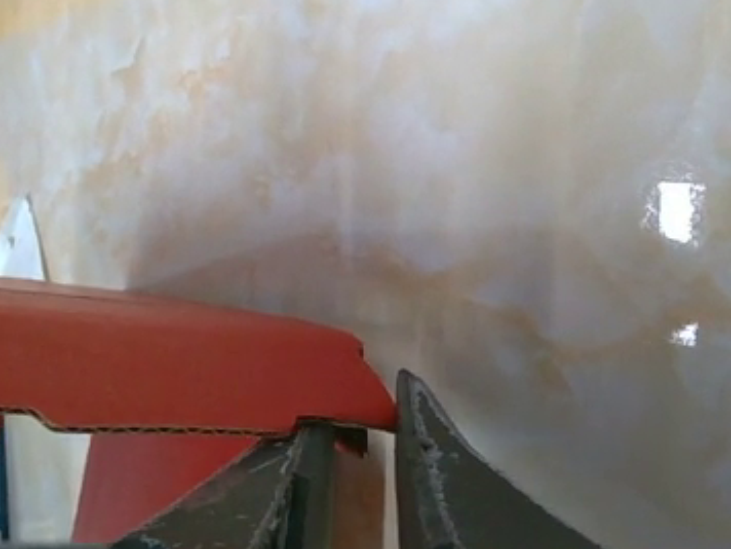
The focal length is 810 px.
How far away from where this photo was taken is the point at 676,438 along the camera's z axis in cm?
11.5

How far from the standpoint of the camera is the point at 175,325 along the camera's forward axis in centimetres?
13.9

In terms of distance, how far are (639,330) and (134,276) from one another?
18.6 cm

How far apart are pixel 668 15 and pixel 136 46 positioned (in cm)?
18.1

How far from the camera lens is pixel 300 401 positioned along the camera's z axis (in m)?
0.133

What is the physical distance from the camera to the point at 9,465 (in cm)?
40.9

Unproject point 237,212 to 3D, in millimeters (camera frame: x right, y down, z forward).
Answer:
(-33, -16, 209)

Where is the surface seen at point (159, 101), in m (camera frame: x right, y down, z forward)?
(-0.061, -0.051, 0.239)

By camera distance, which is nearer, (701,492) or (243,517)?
(243,517)

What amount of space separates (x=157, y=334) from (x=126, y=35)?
0.494 feet

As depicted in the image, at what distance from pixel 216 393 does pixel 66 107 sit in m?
0.209

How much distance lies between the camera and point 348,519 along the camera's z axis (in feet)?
0.593

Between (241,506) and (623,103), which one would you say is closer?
(241,506)

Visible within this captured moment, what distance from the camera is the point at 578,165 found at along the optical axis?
4.93 inches

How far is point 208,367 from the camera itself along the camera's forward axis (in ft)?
0.439

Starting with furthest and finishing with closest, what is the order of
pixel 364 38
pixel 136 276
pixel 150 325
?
pixel 136 276 → pixel 364 38 → pixel 150 325

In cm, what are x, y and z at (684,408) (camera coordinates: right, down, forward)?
(4.6, 1.9, 11.4)

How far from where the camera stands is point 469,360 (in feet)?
0.482

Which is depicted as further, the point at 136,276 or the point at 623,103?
the point at 136,276

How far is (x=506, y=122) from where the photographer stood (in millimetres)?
136

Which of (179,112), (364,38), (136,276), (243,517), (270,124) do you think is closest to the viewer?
(243,517)

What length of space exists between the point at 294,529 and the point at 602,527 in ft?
0.216

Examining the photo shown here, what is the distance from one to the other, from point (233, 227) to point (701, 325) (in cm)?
13.1
